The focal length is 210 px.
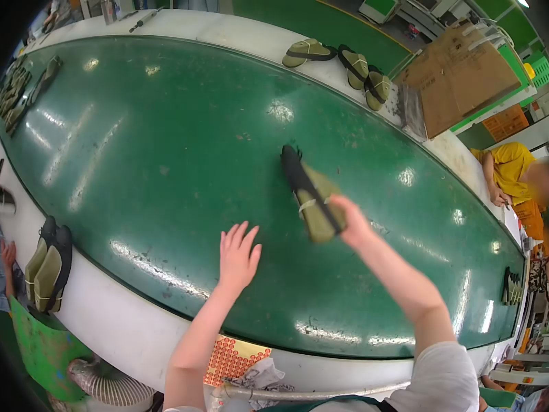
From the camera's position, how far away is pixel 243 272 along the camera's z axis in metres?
0.43

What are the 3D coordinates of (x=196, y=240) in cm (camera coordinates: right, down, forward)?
(-18.9, 8.2, 47.8)

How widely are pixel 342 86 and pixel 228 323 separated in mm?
826

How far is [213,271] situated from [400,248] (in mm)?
574

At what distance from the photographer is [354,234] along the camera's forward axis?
0.39 metres

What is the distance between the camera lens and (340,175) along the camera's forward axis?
1.982 feet

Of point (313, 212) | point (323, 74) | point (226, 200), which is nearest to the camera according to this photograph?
point (313, 212)

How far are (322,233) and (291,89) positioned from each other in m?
0.52

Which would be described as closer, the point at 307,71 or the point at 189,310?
the point at 189,310

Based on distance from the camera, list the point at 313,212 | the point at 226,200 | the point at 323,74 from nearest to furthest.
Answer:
the point at 313,212 < the point at 226,200 < the point at 323,74

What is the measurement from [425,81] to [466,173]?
50.5cm

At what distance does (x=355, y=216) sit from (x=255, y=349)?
0.37m

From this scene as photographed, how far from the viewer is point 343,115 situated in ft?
2.19

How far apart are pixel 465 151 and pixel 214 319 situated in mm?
1277

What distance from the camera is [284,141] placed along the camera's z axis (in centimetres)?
59.1

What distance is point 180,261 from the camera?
0.46 meters

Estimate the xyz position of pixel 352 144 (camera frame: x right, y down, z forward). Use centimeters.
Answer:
(25.4, -20.6, 63.8)

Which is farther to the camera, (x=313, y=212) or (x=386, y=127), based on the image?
(x=386, y=127)

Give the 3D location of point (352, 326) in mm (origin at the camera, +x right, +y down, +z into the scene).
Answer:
(217, 347, 501)

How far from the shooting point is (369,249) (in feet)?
1.23

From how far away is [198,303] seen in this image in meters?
0.45

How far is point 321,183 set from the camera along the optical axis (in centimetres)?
44.0
